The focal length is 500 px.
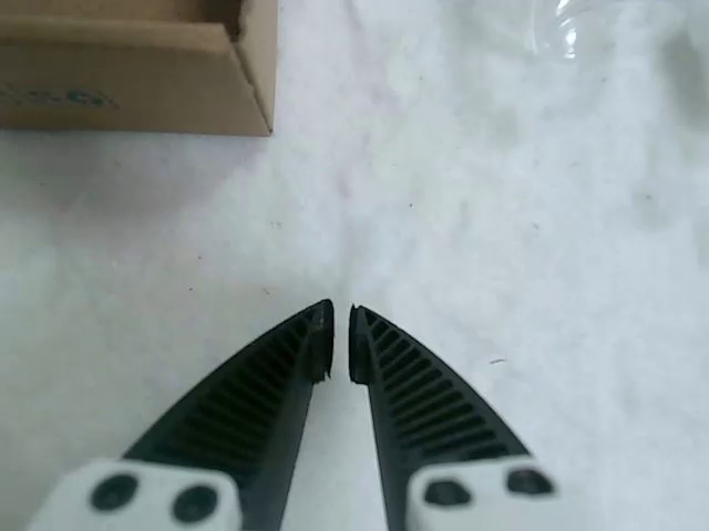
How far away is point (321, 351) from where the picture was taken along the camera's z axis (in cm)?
12.5

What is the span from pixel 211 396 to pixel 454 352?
79mm

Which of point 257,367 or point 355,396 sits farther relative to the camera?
point 355,396

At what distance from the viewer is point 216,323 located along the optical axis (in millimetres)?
148

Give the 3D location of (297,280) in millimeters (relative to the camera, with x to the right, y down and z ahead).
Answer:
(-20, 4, 150)

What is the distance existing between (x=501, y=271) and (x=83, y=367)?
0.127 metres

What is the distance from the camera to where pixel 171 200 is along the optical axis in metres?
0.149

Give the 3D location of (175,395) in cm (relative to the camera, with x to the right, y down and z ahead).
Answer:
(-5.5, 3.8, 14.6)

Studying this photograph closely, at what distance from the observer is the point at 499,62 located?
6.24 inches

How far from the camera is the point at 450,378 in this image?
0.343 ft

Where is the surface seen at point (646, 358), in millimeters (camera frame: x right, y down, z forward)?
(88, 29, 156)

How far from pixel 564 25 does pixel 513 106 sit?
0.031 m

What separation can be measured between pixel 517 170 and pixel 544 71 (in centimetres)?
3.3

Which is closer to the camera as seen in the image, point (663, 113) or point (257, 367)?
point (257, 367)

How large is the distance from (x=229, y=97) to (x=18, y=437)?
4.49 inches

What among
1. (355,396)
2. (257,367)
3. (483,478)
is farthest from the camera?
(355,396)

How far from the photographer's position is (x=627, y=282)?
15.7 cm

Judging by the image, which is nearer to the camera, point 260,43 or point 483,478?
point 483,478

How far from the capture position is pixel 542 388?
0.503 feet

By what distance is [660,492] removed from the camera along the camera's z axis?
6.06 inches

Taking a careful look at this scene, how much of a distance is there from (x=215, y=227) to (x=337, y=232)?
0.036 m

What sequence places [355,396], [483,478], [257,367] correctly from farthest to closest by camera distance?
[355,396], [257,367], [483,478]

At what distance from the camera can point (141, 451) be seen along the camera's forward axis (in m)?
0.083
